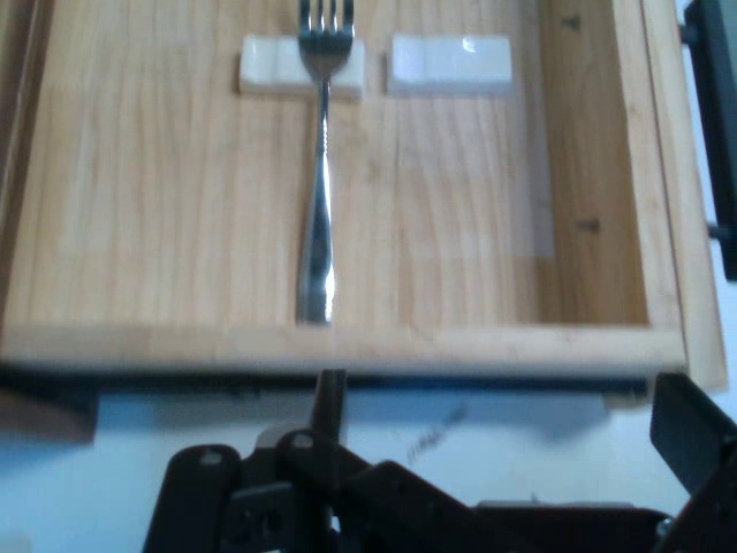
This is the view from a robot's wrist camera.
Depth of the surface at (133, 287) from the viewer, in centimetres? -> 38.5 cm
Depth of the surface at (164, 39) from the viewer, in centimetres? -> 43.2 cm
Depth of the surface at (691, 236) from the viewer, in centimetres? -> 31.3 cm
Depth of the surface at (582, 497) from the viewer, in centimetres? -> 39.6 cm
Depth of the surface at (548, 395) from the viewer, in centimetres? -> 41.3 cm
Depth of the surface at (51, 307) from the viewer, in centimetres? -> 38.0 cm
